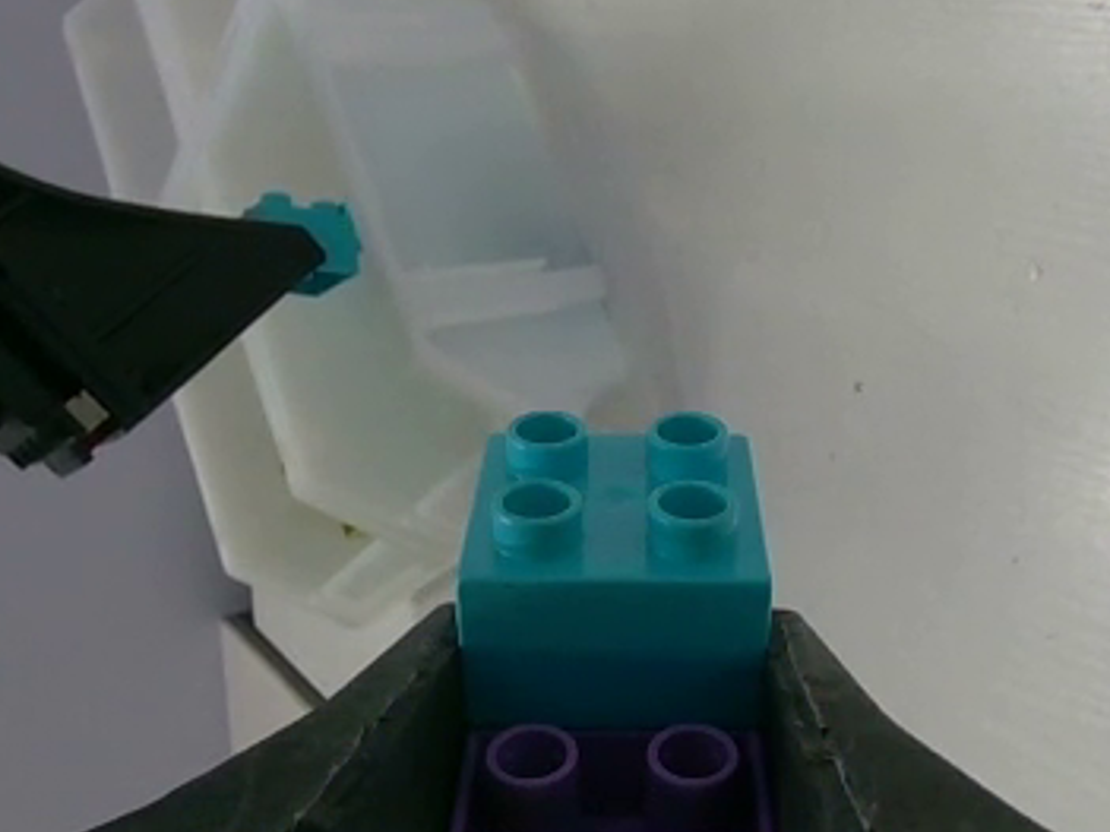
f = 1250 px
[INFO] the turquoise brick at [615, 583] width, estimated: 3.0 cm
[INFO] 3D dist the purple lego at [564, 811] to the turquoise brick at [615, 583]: 2.2 cm
